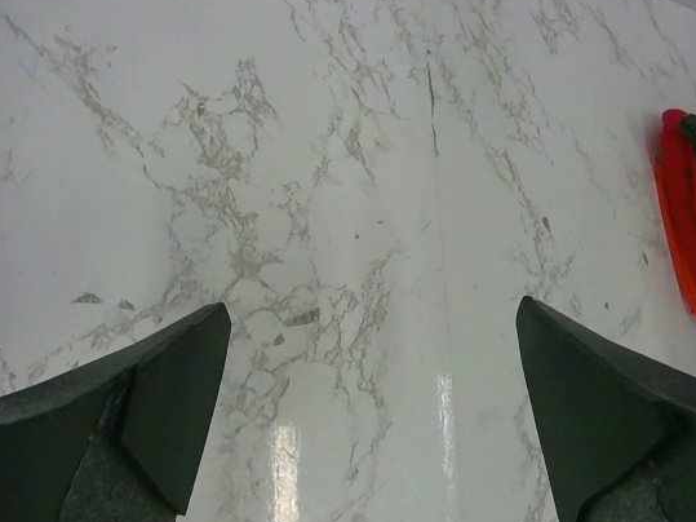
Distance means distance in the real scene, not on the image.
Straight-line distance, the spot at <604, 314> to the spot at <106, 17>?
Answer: 17.8 in
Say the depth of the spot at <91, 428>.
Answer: 3.2 in
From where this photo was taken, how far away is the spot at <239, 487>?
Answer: 11.8 in
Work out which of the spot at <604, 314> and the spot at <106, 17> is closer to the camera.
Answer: the spot at <106, 17>
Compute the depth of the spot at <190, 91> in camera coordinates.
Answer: 13.4 in
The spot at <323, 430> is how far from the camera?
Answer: 12.8 in
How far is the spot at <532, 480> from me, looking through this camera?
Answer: 14.9 in
